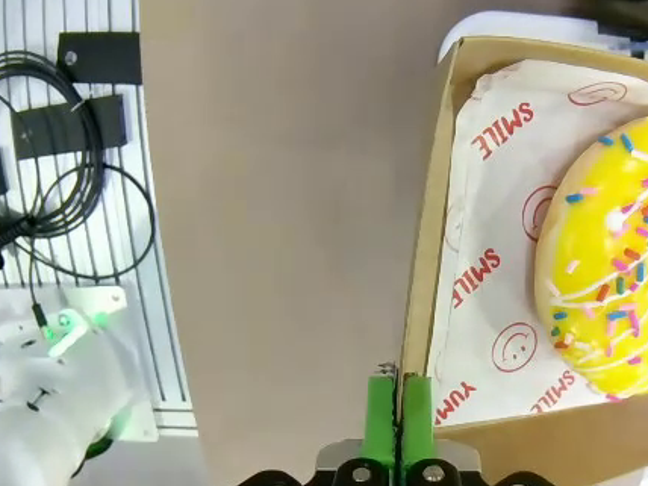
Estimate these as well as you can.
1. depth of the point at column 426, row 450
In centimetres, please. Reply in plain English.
Along the camera's viewing axis, the point at column 426, row 450 is 11.0 cm out.
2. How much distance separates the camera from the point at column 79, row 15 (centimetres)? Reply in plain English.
From the lens, the point at column 79, row 15 is about 55.5 cm away.
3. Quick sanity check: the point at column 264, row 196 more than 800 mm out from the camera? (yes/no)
No
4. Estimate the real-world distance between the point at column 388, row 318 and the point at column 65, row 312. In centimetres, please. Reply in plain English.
The distance of the point at column 388, row 318 from the point at column 65, row 312 is about 41.7 cm.
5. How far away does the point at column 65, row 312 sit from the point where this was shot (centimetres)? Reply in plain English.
Along the camera's viewing axis, the point at column 65, row 312 is 64.4 cm out.
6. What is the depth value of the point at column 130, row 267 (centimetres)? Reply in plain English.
The distance between the lens and the point at column 130, row 267 is 64.5 cm.
